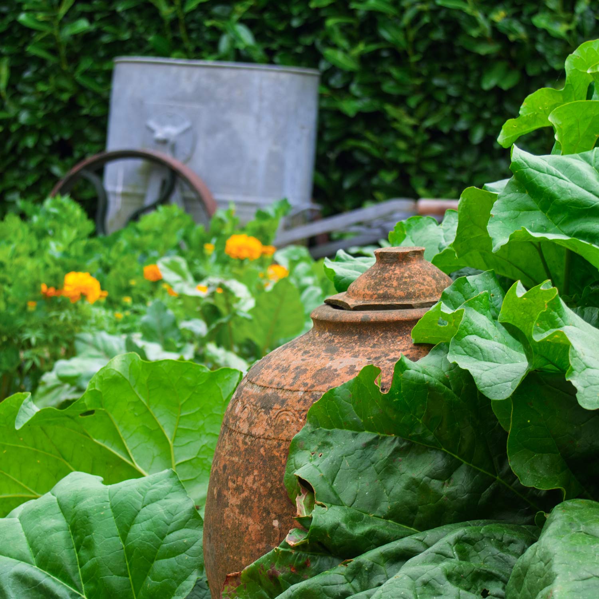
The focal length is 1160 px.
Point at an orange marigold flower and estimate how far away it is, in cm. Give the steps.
Pixel: (82, 287)
Opposite edges: (64, 282), (107, 294)
Apparent span = √((107 - 64)² + (294 - 282)²) = 45 px
Real span ≈ 8.2 cm
Depth = focal length × real span / apparent span = 1160 × 8.2 / 45 = 211.4 cm
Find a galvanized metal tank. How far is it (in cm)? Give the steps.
Pixel: (214, 130)
Opposite edges: (110, 127), (314, 134)
Apparent span = √((314 - 110)² + (134 - 127)²) = 204 px
Real span ≈ 58.9 cm
Depth = focal length × real span / apparent span = 1160 × 58.9 / 204 = 334.9 cm
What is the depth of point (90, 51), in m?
4.055
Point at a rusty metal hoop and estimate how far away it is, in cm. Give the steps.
Pixel: (142, 154)
Opposite edges: (62, 178), (205, 184)
Apparent span = √((205 - 62)² + (184 - 178)²) = 143 px
Real span ≈ 40.5 cm
Depth = focal length × real span / apparent span = 1160 × 40.5 / 143 = 328.5 cm
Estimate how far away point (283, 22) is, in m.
3.680
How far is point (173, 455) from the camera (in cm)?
145.4
